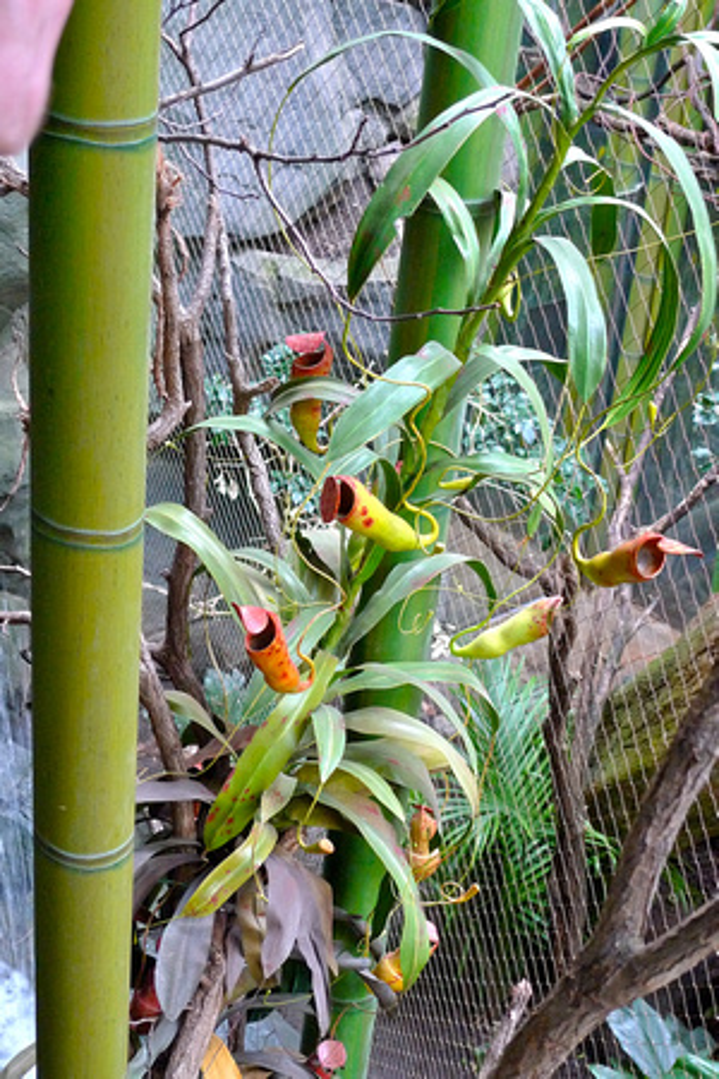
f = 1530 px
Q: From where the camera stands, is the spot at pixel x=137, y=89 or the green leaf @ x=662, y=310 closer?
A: The spot at pixel x=137, y=89
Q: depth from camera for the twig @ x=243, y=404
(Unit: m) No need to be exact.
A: 1.8 meters
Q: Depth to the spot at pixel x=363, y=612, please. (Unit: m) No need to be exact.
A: 1.7 meters
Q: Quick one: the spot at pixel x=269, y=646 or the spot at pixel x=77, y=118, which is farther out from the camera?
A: The spot at pixel x=269, y=646
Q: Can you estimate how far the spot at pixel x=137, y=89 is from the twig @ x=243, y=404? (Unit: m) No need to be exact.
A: 0.7 meters
